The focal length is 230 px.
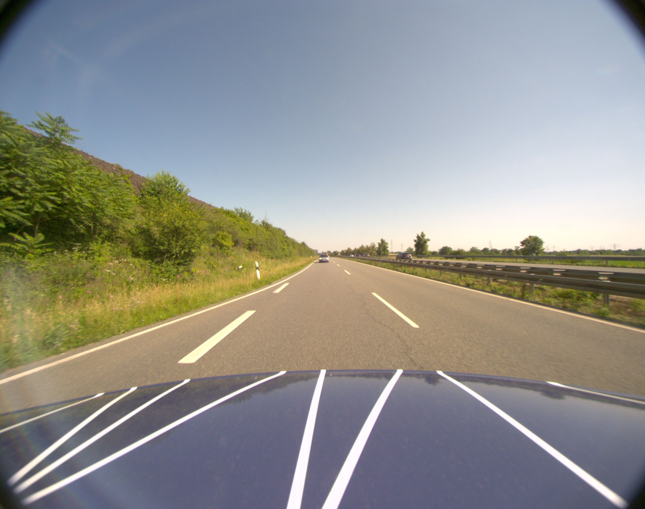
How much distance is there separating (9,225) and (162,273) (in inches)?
182

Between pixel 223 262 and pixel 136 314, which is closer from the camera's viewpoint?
pixel 136 314

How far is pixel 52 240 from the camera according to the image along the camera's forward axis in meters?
8.90

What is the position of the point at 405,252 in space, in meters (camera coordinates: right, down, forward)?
(14.55, -0.74, 40.14)

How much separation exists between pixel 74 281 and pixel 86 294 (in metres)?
0.57

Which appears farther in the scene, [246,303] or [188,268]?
[188,268]

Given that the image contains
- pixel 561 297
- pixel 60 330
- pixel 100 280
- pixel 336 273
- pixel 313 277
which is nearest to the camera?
pixel 60 330

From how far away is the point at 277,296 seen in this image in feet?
30.3

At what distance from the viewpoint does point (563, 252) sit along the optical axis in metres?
25.3

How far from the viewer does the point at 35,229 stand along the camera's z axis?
799cm

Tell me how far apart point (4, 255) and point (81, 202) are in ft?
9.51

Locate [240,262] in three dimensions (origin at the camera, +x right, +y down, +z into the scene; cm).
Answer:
(-694, 45, 1885)

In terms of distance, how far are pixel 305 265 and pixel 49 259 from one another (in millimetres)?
22441

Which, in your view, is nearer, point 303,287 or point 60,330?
point 60,330

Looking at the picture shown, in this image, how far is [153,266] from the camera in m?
11.6

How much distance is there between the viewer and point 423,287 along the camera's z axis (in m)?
10.6

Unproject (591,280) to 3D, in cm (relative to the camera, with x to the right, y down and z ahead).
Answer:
(821, 73, 693)

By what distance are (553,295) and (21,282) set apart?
16804 millimetres

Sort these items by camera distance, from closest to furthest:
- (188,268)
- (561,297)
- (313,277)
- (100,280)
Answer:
(561,297) < (100,280) < (188,268) < (313,277)

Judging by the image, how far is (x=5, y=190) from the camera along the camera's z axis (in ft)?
21.1

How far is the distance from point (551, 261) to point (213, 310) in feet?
114

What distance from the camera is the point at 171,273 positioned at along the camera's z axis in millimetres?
10099

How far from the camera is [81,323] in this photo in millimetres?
4748
